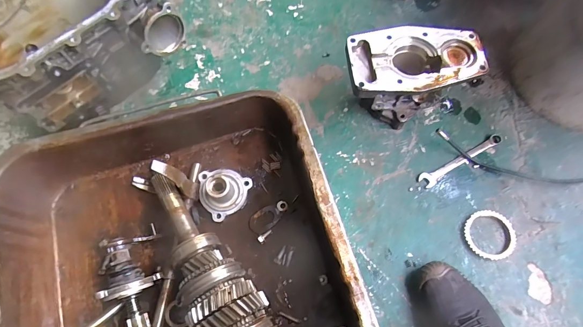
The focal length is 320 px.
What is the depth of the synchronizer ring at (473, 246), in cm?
50.8
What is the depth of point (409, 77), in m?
0.48
